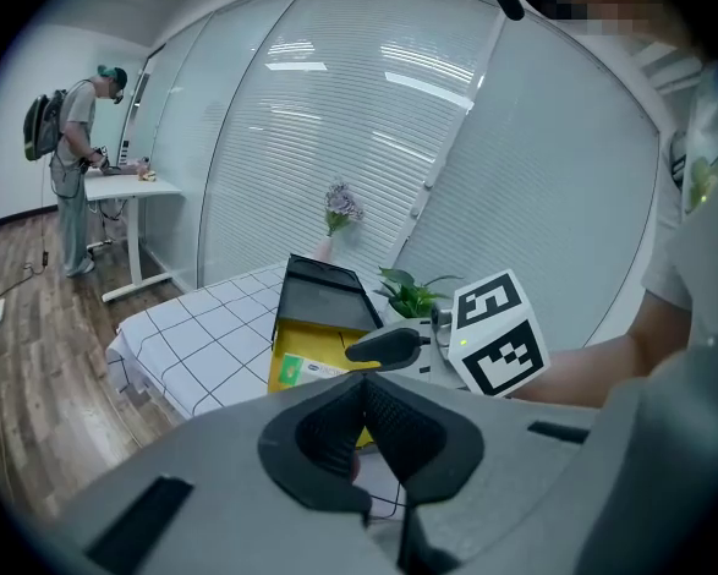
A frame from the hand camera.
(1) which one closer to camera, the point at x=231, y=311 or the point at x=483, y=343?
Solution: The nearer one is the point at x=483, y=343.
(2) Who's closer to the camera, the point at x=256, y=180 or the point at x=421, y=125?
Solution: That's the point at x=421, y=125.
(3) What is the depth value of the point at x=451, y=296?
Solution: That's 26.6 inches.
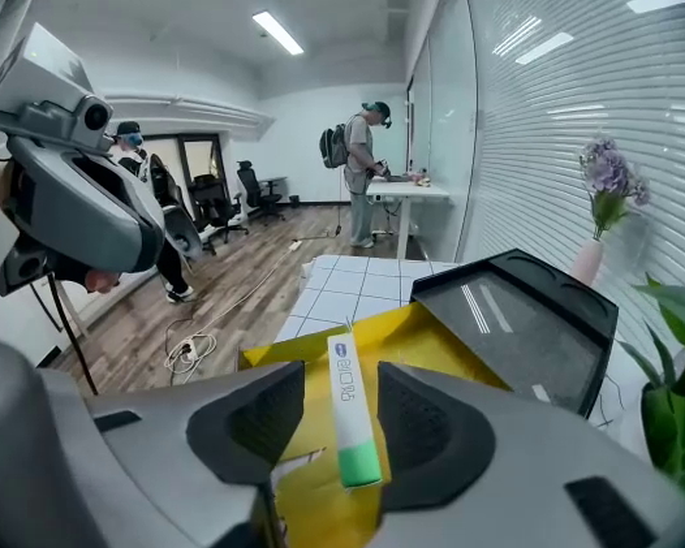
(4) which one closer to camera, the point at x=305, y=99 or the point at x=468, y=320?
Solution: The nearer one is the point at x=468, y=320.
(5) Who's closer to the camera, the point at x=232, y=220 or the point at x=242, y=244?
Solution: That's the point at x=242, y=244.
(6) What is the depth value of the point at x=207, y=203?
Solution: That's 92.2 inches.
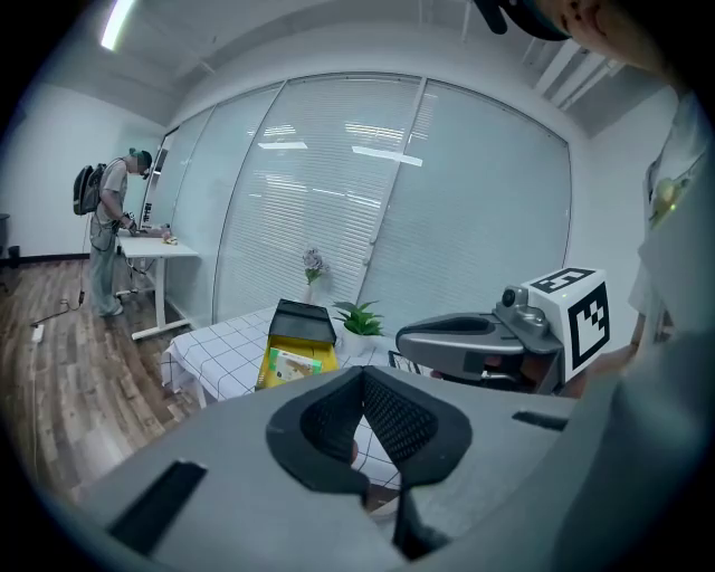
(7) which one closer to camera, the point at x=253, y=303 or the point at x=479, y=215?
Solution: The nearer one is the point at x=479, y=215.
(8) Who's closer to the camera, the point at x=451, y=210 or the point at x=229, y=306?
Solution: That's the point at x=451, y=210.
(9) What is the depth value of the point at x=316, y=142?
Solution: That's 32.3 inches.
